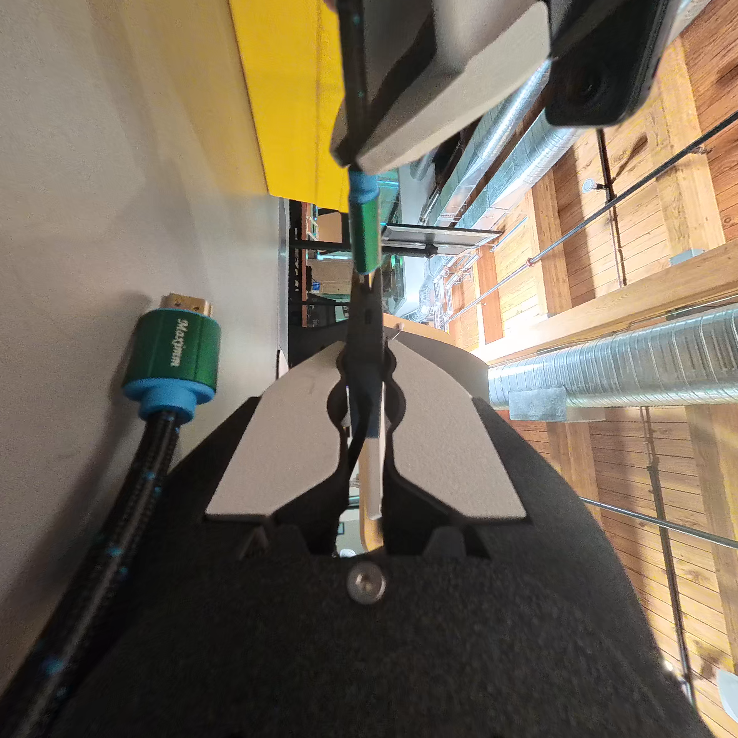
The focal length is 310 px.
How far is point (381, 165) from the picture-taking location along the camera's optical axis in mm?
92

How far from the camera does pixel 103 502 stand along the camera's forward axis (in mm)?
70

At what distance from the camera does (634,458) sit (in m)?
2.69

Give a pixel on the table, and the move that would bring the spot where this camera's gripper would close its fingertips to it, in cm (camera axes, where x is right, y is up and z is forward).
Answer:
(80, 200), offset (-5.8, 2.4, -8.0)

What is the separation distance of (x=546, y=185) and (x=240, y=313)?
445.5 centimetres

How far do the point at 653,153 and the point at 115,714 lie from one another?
11.397ft

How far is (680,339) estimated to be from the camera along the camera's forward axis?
160.5 centimetres

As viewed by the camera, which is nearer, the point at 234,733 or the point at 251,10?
the point at 234,733

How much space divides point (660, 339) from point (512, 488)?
2274mm

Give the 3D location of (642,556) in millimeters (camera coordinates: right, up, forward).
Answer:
(2329, -1597, 2633)

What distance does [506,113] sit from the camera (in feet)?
10.90

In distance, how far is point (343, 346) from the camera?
0.12 metres

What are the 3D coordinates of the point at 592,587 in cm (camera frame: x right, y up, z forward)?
(3.8, -3.7, 5.2)

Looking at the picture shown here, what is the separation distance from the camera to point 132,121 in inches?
3.22

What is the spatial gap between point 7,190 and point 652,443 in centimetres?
348.8

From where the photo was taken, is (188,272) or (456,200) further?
(456,200)

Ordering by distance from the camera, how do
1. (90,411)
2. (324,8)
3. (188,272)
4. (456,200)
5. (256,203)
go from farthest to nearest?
(456,200) > (256,203) > (324,8) > (188,272) > (90,411)

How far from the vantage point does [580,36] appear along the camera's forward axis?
8.3 centimetres
